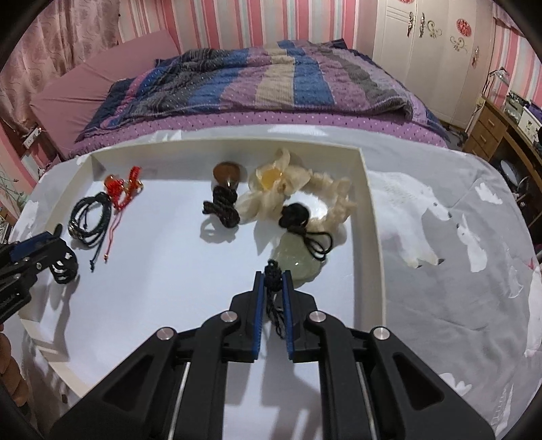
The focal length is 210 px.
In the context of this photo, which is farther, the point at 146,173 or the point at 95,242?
the point at 146,173

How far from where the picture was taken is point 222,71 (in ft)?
3.410

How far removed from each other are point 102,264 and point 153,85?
4.774 feet

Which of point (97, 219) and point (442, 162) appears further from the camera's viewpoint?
point (442, 162)

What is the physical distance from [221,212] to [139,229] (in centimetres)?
8.5

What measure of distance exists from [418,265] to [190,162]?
22.5cm

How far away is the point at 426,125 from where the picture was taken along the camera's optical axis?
0.684m

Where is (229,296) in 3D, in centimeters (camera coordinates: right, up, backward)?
(-2.8, -5.0, -13.2)

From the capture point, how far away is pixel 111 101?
0.946 meters

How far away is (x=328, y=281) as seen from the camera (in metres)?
0.135

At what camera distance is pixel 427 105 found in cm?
157.8

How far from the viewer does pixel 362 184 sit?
146 millimetres

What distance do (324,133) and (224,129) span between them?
0.125 m

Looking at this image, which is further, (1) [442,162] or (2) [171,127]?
(2) [171,127]

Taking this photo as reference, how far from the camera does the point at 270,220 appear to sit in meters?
0.162

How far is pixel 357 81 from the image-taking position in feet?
2.826

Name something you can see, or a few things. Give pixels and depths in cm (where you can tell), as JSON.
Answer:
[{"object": "black braided cord", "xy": [273, 278]}, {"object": "pale green pendant", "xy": [298, 264], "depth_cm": 13.3}, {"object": "cream flower scrunchie", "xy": [288, 193], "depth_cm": 14.0}]

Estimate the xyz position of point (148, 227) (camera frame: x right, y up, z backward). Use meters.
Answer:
(-0.111, -0.005, -0.164)
